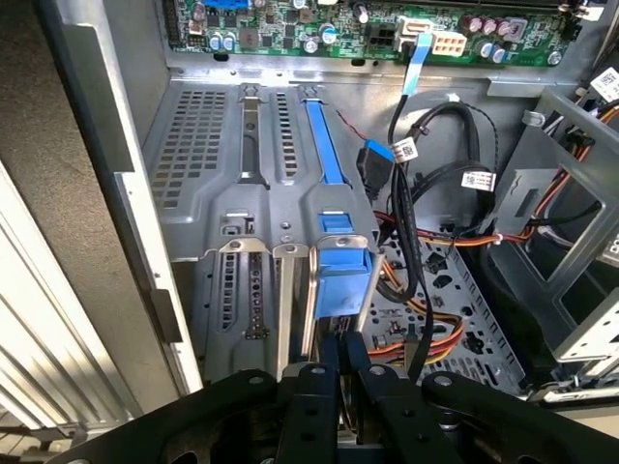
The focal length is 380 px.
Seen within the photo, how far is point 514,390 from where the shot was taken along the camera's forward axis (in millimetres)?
241

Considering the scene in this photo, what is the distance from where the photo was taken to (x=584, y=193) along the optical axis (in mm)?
272

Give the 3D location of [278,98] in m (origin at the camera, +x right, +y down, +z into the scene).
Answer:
(-0.020, -0.084, 0.231)

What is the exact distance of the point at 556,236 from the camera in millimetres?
272

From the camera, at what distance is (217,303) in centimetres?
25.3

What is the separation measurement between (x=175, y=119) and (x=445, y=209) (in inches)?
9.46

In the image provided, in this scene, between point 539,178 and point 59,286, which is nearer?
point 539,178

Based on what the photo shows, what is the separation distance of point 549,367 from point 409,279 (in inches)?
4.09

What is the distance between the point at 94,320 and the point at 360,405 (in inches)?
3.42

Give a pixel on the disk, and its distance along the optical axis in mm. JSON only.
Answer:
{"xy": [343, 275], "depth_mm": 146}

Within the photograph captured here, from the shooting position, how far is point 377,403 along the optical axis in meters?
0.094

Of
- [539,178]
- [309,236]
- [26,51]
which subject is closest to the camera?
[26,51]

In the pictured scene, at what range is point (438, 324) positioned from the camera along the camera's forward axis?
0.278m

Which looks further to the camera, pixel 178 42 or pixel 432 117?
pixel 432 117

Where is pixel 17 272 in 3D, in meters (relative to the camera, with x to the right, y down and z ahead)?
(-0.265, 0.032, 0.342)

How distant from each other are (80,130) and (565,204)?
321mm

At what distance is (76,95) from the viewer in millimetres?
75

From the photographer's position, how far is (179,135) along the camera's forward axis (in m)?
0.189
